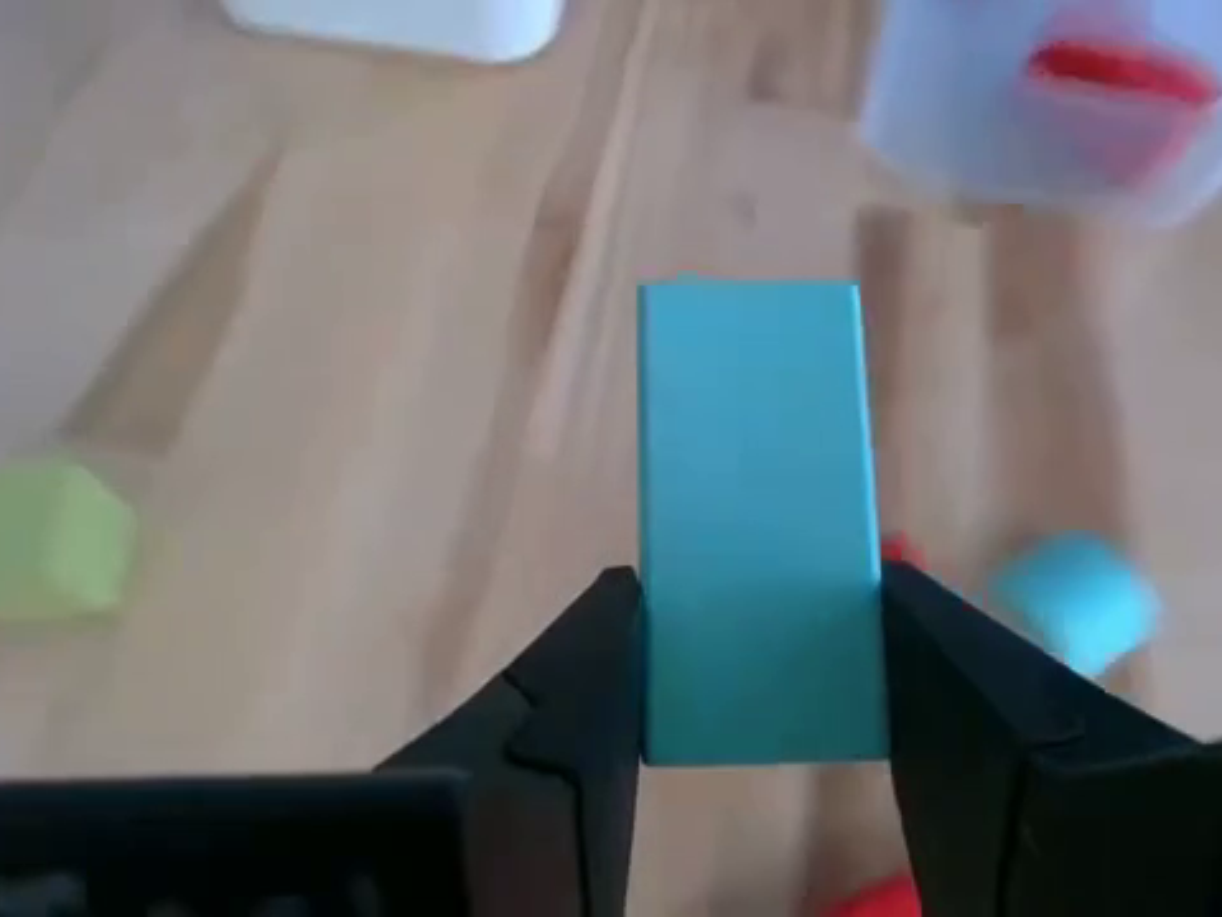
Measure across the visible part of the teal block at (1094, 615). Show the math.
Real size ≈ 3.5 cm
Edges: (1030, 551), (1131, 652)
Size in the image = √((1131 - 1030)² + (652 - 551)²) = 143 px
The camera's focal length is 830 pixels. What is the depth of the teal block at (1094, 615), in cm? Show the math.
Distance = focal length × real size / size in the image = 830 × 3.5 / 143 = 20.3 cm
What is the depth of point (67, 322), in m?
0.236
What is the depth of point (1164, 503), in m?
0.241
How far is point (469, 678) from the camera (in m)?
0.204
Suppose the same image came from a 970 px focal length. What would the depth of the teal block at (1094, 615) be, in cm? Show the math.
Distance = focal length × real size / size in the image = 970 × 3.5 / 143 = 23.7 cm
